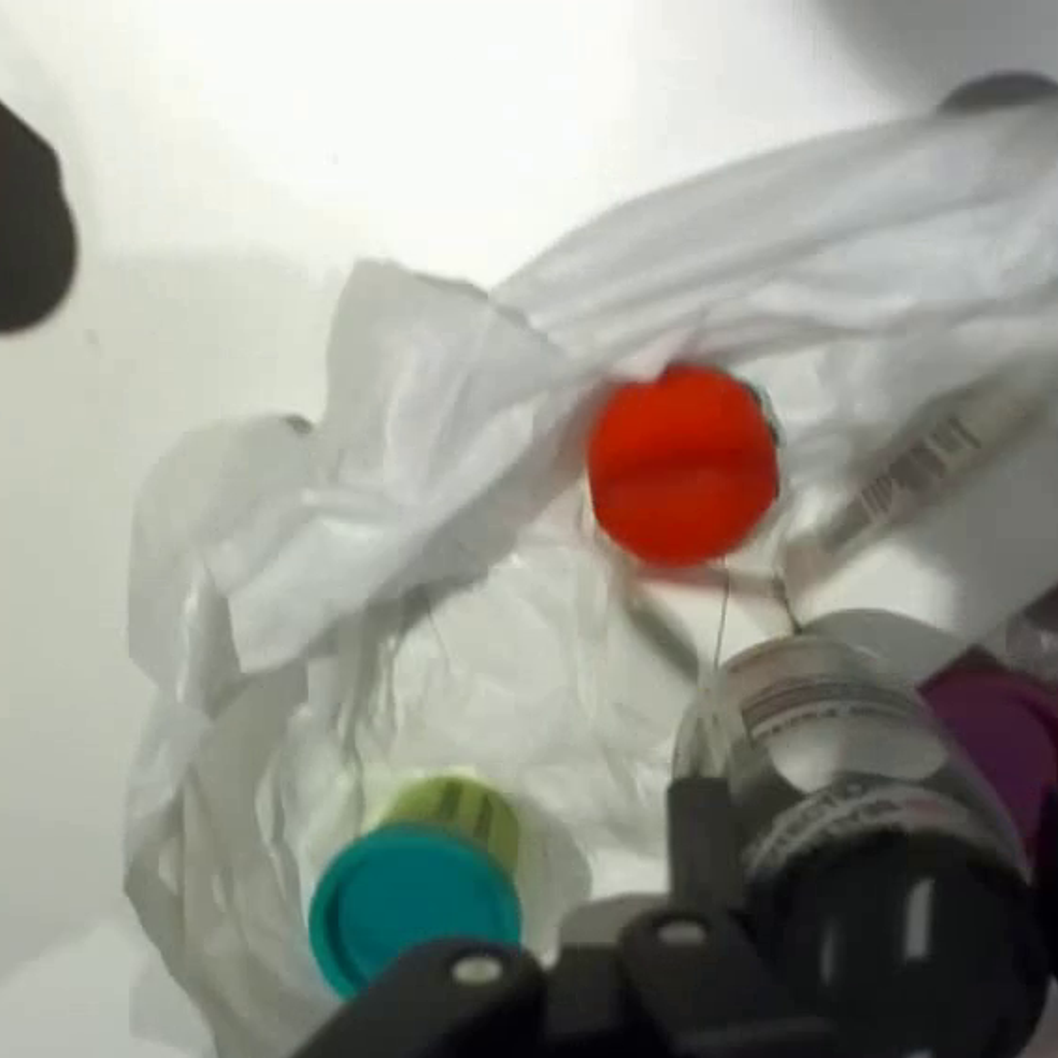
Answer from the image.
<question>Splitting the image with a vertical line between the cap @ column 408, row 890 and the dark lid @ column 900, row 918, is the dark lid @ column 900, row 918 in the left or right part?</question>
<answer>right</answer>
<question>Facing the camera, which way do I nudge the orange lid @ column 683, row 445 so it gets nearer the cap @ column 408, row 890, my left or right?</question>
<answer>right</answer>
<question>In standard pixel coordinates, does the dark lid @ column 900, row 918 have a larger x-coordinate than the orange lid @ column 683, row 445?</question>
<answer>yes</answer>
<question>Trimming the image upward from its lower edge, which of the orange lid @ column 683, row 445 or the dark lid @ column 900, row 918 is the last to be trimmed off?</question>
<answer>the orange lid</answer>
<question>If a depth image from this camera shows near things brighter, would the cap @ column 408, row 890 appear brighter than the dark lid @ column 900, row 918?</question>
<answer>no</answer>
